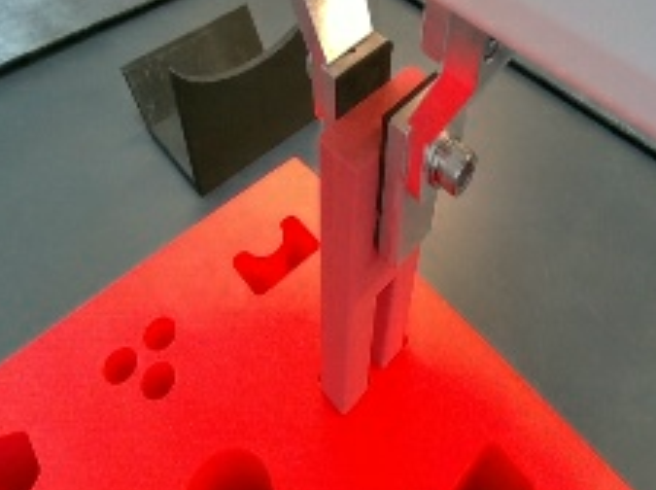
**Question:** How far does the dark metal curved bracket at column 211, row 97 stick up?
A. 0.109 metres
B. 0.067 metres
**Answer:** B.

